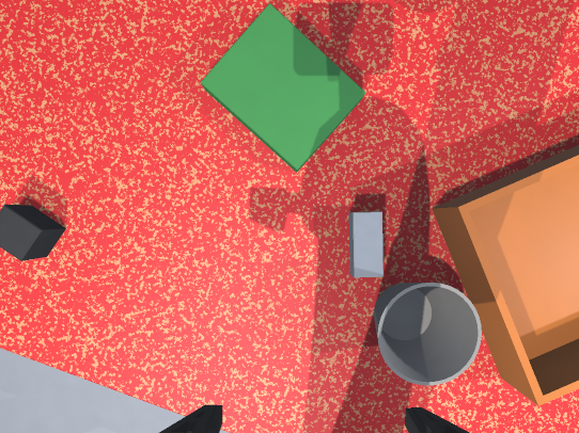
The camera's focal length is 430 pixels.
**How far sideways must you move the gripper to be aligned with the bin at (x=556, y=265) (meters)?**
The off-center distance of the bin at (x=556, y=265) from the gripper centerline is 0.254 meters to the right.

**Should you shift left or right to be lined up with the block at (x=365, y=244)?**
To line up with the block at (x=365, y=244), the gripper must shift right.

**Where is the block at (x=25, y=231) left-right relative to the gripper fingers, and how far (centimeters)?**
The left/right gap between the gripper fingers and the block at (x=25, y=231) measures 23.7 centimeters to the left.

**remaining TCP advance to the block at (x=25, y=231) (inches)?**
The approach-axis offset between the TCP and the block at (x=25, y=231) is 8.8 inches.

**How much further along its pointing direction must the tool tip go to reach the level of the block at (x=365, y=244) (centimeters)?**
To be level with the block at (x=365, y=244), the gripper must still advance 24.3 centimeters.

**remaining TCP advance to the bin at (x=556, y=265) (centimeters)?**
Looking down the gripper's axis, the fingertips are behind the bin at (x=556, y=265) by 26.8 centimeters.

